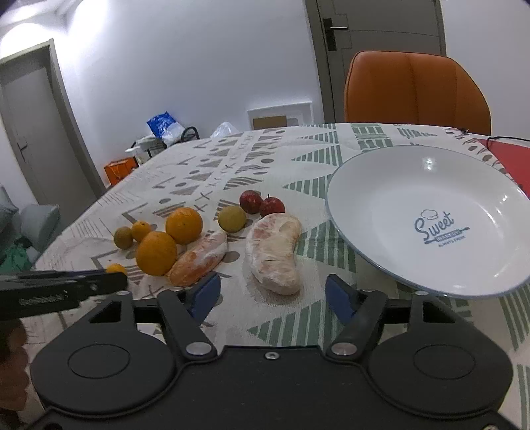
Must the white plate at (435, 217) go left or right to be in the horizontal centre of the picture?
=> Left.
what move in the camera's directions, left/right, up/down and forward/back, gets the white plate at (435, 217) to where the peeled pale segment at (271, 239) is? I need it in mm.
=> 154 mm left, 19 mm down and 8 mm forward.
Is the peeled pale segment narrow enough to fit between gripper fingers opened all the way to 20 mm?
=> No.
